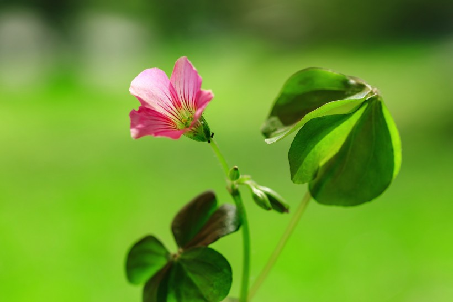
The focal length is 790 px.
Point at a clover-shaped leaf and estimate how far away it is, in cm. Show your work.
Location: (337, 136)
Edge pixels: (295, 74), (377, 196)
Apparent size = sqrt((377 - 295)^2 + (196 - 74)^2) = 147 px
True size: about 3.0 cm
Distance = focal length * true size / apparent size = 790 * 3.0 / 147 = 16.1 cm
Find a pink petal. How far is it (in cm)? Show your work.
Location: (152, 124)
Edge pixels: (130, 119), (185, 131)
Apparent size = sqrt((185 - 130)^2 + (131 - 119)^2) = 56 px
True size: about 1.0 cm
Distance = focal length * true size / apparent size = 790 * 1.0 / 56 = 14.1 cm
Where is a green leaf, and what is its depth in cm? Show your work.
Location: (312, 100)
Edge pixels: (261, 128), (361, 80)
Apparent size = sqrt((361 - 261)^2 + (128 - 80)^2) = 111 px
True size: about 2.4 cm
Distance = focal length * true size / apparent size = 790 * 2.4 / 111 = 17.1 cm
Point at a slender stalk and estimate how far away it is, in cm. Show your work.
Location: (243, 225)
Edge pixels: (212, 139), (247, 300)
Apparent size = sqrt((247 - 212)^2 + (300 - 139)^2) = 165 px
True size: about 3.2 cm
Distance = focal length * true size / apparent size = 790 * 3.2 / 165 = 15.3 cm
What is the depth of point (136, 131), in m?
0.14
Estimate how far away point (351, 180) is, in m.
0.16
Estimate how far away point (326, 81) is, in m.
0.17
